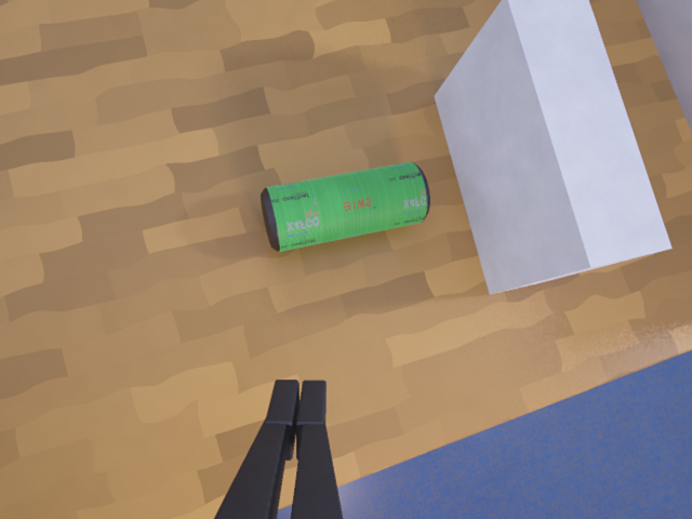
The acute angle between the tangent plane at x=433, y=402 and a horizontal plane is 0°.
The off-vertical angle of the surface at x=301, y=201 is 83°.
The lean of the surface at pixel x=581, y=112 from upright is 90°.
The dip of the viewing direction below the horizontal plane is 75°.
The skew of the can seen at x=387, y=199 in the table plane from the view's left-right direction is 14°.
